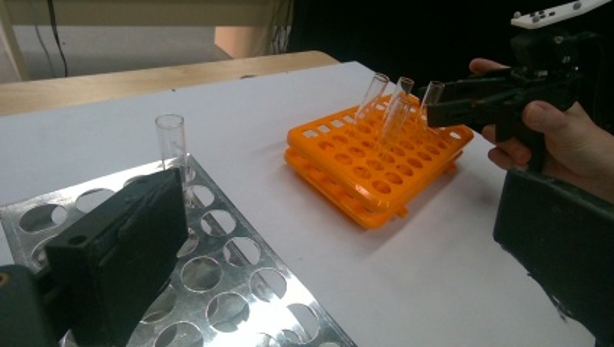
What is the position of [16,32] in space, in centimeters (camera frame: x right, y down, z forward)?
(-107.5, -52.3, 116.4)

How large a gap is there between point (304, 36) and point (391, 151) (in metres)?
1.263

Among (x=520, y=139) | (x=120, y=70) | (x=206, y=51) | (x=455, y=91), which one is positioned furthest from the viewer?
(x=206, y=51)

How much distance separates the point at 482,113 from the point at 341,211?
0.523 ft

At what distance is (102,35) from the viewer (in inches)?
75.26

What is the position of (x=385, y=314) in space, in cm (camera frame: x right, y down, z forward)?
(6.2, 10.9, 23.9)

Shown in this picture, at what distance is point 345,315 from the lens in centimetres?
23.0

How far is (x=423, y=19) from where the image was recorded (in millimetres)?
1137

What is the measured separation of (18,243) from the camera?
0.142m

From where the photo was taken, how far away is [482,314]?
10.22 inches

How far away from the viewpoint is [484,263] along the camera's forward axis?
0.999ft

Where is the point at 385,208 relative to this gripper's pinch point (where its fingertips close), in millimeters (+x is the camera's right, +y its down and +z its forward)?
(57, 24, 153)

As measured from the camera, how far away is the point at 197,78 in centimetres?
48.6

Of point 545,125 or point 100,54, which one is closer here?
point 545,125

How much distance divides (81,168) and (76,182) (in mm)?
18

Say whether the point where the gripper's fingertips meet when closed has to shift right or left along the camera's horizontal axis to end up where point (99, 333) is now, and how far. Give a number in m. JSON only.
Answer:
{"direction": "left", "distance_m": 0.050}

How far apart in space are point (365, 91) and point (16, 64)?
4.711 ft

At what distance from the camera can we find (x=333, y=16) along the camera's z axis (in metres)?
1.387

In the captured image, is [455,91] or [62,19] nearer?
[455,91]

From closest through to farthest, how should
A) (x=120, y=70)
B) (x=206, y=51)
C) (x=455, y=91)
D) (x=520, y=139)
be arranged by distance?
(x=520, y=139)
(x=455, y=91)
(x=120, y=70)
(x=206, y=51)

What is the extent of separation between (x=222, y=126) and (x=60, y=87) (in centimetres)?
21.3

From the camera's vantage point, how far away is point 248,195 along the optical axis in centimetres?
29.7

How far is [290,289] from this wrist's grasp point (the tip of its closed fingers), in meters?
0.071

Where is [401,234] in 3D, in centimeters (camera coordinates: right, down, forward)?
(9.5, 6.1, 30.8)

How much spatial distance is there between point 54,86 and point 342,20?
4.122 ft

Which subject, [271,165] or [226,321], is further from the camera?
[271,165]

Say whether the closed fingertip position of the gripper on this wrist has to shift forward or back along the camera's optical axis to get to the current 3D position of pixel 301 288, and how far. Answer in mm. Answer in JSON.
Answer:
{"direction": "forward", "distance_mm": 47}
